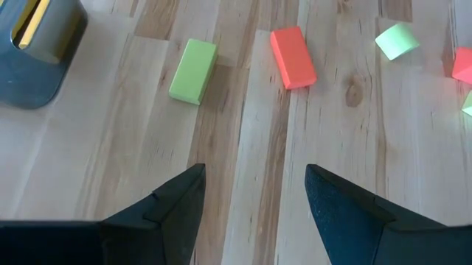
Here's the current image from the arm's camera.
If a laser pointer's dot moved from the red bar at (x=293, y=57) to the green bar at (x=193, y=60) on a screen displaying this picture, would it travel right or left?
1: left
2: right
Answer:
1
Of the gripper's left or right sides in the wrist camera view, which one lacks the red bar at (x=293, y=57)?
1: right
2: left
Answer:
2
